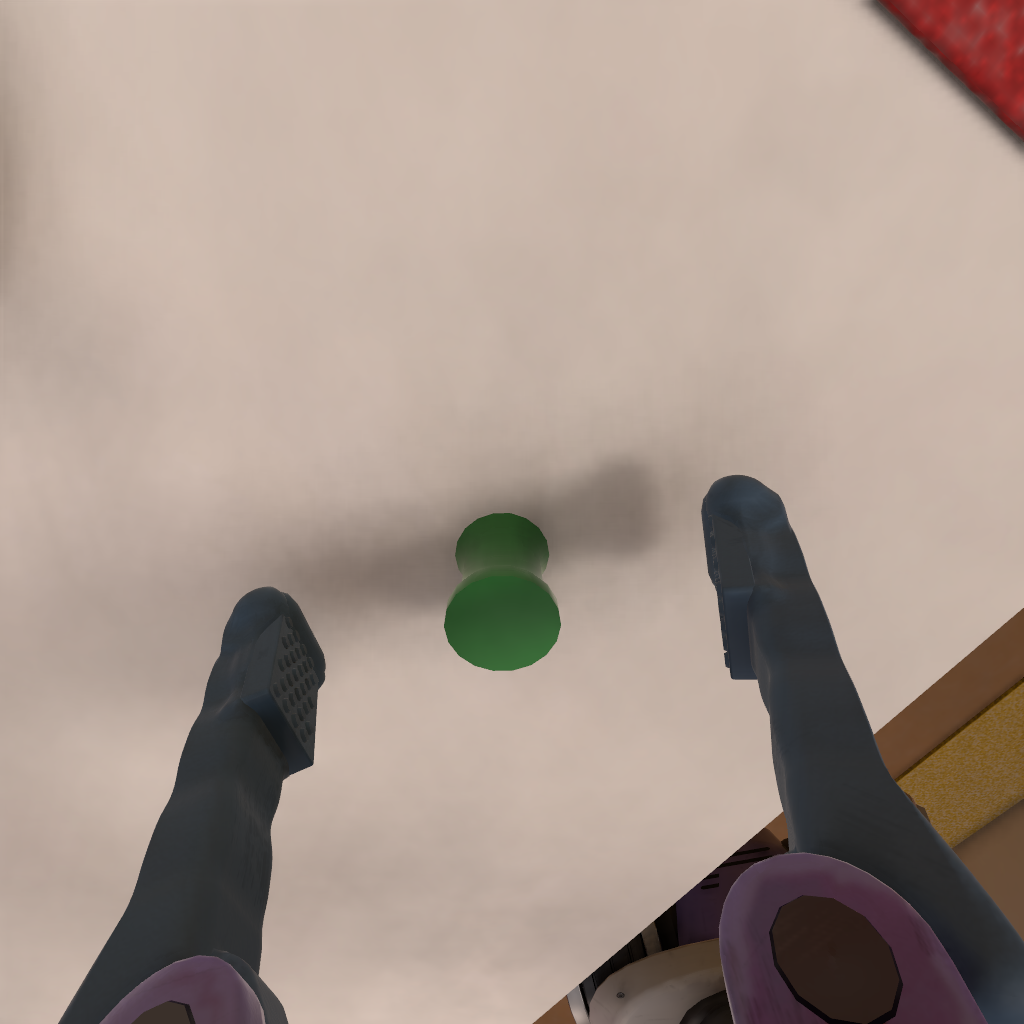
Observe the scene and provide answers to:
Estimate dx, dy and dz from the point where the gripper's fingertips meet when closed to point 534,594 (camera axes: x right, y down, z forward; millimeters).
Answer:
(8, 2, -12)

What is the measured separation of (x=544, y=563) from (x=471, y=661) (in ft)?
0.126

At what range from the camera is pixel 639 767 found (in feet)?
0.643

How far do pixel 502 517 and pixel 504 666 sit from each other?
4.1 centimetres

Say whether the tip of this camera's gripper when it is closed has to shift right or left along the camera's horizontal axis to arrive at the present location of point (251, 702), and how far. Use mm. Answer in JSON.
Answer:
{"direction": "left", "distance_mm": 46}

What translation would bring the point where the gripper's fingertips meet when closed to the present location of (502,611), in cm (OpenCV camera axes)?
(0.0, 0.6, -1.0)

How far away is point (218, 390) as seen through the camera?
5.31 inches

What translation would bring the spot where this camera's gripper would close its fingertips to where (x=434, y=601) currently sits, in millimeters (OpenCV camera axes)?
(-21, 11, 29)

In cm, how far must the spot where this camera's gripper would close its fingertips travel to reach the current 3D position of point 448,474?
3.3

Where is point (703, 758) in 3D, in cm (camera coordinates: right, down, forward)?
(7.1, 9.1, 19.5)

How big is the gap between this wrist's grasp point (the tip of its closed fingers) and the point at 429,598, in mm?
37

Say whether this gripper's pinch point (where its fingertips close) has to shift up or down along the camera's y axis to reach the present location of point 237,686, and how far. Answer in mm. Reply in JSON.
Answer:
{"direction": "down", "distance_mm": 17}

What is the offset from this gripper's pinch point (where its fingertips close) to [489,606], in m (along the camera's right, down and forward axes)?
(-0.003, 0.005, -0.011)

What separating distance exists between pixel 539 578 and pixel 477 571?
0.015 meters

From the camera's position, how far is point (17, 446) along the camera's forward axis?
0.140m

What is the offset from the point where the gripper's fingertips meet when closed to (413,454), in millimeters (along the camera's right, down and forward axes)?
(-24, -33, 8)

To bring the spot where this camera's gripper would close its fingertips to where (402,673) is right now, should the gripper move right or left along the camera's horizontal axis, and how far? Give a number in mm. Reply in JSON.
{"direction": "left", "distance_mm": 34}

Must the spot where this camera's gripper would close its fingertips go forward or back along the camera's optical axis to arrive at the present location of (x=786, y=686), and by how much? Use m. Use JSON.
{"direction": "back", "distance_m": 0.062}

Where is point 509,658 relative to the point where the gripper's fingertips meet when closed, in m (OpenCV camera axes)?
(0.002, 0.019, -0.004)

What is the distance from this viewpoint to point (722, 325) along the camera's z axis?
0.429ft
